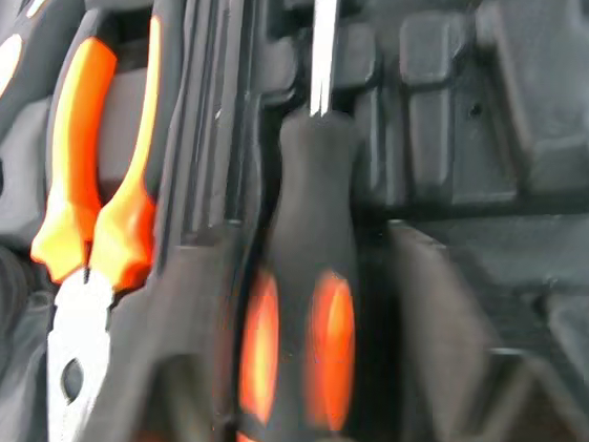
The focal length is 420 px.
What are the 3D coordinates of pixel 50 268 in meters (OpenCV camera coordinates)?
(-0.072, 0.014, 0.120)

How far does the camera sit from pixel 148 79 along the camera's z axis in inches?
4.97

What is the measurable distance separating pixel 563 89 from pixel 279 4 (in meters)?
0.083

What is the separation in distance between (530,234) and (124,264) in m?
0.102

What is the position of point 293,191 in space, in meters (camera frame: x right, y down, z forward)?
(0.000, -0.006, 0.085)

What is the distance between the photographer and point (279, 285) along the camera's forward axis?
0.075 metres

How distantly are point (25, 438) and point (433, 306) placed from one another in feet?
0.373

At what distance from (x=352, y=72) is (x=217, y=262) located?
0.211 ft

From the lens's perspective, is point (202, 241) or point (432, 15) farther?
point (432, 15)

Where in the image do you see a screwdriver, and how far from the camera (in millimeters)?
[301,286], 76 millimeters

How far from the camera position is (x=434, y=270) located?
0.236 feet

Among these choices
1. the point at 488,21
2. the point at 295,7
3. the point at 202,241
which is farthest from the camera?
the point at 295,7

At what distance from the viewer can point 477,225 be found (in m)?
0.100

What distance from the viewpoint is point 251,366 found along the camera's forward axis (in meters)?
0.072

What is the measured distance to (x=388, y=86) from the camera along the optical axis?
10.6 centimetres

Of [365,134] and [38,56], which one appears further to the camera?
[38,56]

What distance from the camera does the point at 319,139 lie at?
0.283 feet

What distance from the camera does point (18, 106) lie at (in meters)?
0.143
